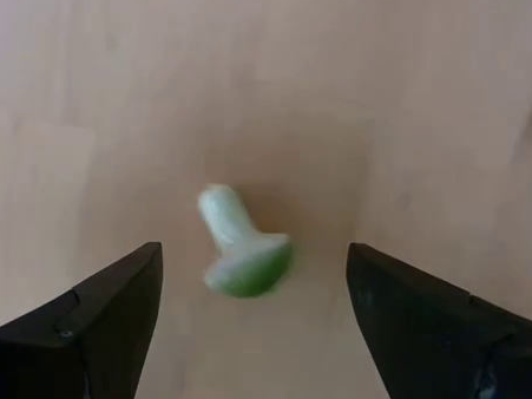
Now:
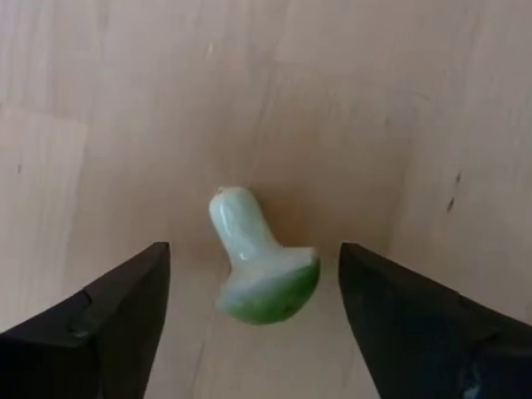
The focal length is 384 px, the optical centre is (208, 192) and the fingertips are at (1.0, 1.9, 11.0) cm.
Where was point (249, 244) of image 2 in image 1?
[233, 231]
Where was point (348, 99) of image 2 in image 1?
[314, 109]
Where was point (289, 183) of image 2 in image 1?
[266, 180]
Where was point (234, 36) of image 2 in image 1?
[221, 55]
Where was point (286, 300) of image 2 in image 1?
[265, 277]
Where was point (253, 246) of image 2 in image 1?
[236, 233]
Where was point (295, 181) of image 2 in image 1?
[271, 178]
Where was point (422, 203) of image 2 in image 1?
[377, 197]
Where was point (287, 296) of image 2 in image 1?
[266, 274]
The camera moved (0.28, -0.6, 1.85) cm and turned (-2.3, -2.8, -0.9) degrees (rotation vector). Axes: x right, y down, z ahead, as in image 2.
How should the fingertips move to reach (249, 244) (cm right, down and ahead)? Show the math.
Match in image 1: (233, 231)
Lens distortion: small
Without the rotation = (233, 231) rotated by (2.3, 2.8, 0.9) degrees = (251, 216)
Shift in y = 216 − 244 = -28 px
Pixels from centre = 216 − 192 = 24 px
Depth = (focal length × move down − pixels from centre × move ahead) / shift = (384 × (-0.6) − 24 × 1.85) / (-28) = (-230.4 − 44.4) / (-28) = -274.8 / (-28) = 9.8 cm
Right of the camera = (x − centre x) × depth / focal length = (249 − 208) × 9.8 / 384 = 1.0 cm
Down from the camera = (y − centre y) × depth / focal length = (244 − 192) × 9.8 / 384 = 1.3 cm
From the fingertips = (right, down, depth) − fingertips = (1.0, 1.3, 9.8) − (1.0, 1.9, 11.0) = (0.0, -0.6, -1.2) cm
Between the fingers? yes
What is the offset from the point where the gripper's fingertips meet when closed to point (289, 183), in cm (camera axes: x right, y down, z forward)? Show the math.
Match in image 1: (266, 180)
Lens distortion: small
Without the rotation = (266, 180) rotated by (2.3, 2.8, 0.9) degrees = (286, 165)
Shift in y = 165 − 183 = -18 px
Pixels from centre = 165 − 192 = -27 px
Depth = (focal length × move down − pixels from centre × move ahead) / shift = (384 × (-0.6) − (-27) × 1.85) / (-18) = (-230.4 − (-49.95)) / (-18) = -180.45 / (-18) = 10.0 cm
Right of the camera = (x − centre x) × depth / focal length = (289 − 208) × 10.0 / 384 = 2.1 cm
Down from the camera = (y − centre y) × depth / focal length = (183 − 192) × 10.0 / 384 = -0.2 cm
From the fingertips = (right, down, depth) − fingertips = (2.1, -0.2, 10.0) − (1.0, 1.9, 11.0) = (1.1, -2.1, -1.0) cm
Between the fingers? no
